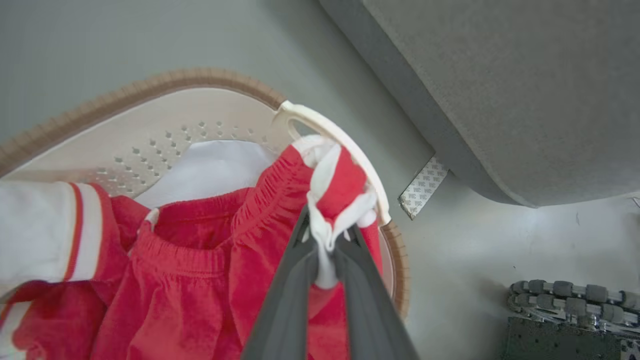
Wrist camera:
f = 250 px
How far from the camera would you say the spot at (527, 193) is?
A) 9.3 centimeters
B) 13.6 centimeters
C) 28.9 centimeters
D) 19.8 centimeters
Answer:
C) 28.9 centimeters
Find the depth of the white basket at (164, 125).
A) 18.6 centimeters
B) 11.7 centimeters
Answer:
A) 18.6 centimeters
Could you estimate how far the spot at (486, 184) is from the camera?
A) 129.9 centimeters
B) 264.1 centimeters
C) 31.4 centimeters
D) 63.9 centimeters
Answer:
C) 31.4 centimeters
closer to camera: the spot at (568, 109) or the spot at (469, 135)?
A) the spot at (568, 109)
B) the spot at (469, 135)
Answer:
A) the spot at (568, 109)
what depth is the spot at (505, 187) at
A) 65.0 centimeters
B) 96.0 centimeters
C) 29.8 centimeters
D) 44.0 centimeters
Answer:
C) 29.8 centimeters
How far into the scene is the spot at (132, 184), counting from the camera?
A) 37.0 centimeters
B) 21.2 centimeters
Answer:
B) 21.2 centimeters
How much distance lies between the white basket at (164, 125) and the spot at (527, 193), point to point?
A) 39.0 centimeters
B) 58.4 centimeters
Answer:
A) 39.0 centimeters
